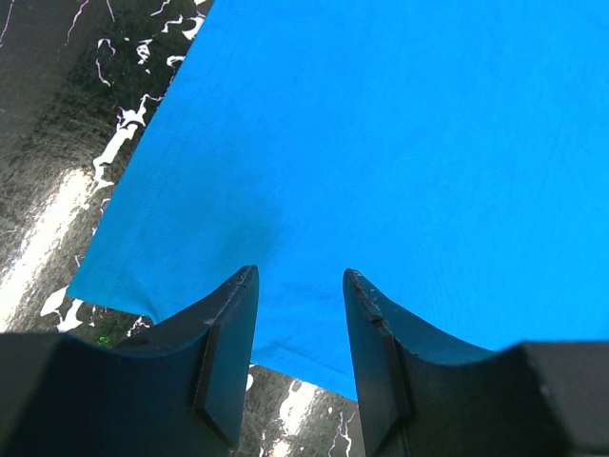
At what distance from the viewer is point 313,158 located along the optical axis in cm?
22.8

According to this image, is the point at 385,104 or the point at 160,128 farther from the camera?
the point at 385,104

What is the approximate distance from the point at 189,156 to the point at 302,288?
0.102 metres

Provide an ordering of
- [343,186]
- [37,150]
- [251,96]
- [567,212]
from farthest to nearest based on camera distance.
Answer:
[567,212] > [343,186] > [251,96] > [37,150]

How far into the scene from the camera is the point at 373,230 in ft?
0.817

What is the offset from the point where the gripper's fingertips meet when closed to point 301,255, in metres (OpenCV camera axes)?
(-0.001, -0.005, 0.081)

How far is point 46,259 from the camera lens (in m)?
0.181

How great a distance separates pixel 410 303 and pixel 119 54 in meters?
0.234

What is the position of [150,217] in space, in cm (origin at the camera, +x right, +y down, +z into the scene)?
(-8.2, -0.8, 19.5)

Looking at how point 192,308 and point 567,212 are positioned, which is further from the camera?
point 567,212

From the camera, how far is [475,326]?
289 mm

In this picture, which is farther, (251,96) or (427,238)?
(427,238)

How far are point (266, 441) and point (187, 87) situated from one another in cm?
21.6

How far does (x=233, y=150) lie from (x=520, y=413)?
0.638 feet

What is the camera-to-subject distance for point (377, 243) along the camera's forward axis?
0.251 metres

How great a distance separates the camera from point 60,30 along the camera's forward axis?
17.7cm

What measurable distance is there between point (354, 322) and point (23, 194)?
167mm

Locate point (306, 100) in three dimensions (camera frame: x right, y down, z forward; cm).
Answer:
(0.1, -7.9, 22.4)

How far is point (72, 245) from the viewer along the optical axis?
185mm

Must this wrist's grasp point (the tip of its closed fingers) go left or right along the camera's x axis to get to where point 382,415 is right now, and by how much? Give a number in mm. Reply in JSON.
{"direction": "right", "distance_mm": 19}

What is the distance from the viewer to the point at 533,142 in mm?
301

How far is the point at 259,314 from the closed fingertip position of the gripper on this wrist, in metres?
0.084

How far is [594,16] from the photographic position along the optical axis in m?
0.317

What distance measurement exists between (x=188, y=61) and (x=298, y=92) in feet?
0.208

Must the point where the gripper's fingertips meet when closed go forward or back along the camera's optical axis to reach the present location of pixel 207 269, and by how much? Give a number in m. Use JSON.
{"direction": "forward", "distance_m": 0.060}

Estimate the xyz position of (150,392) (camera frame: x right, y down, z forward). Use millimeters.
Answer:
(-22, 23, 52)

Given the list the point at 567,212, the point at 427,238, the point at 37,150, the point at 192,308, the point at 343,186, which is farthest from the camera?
the point at 567,212
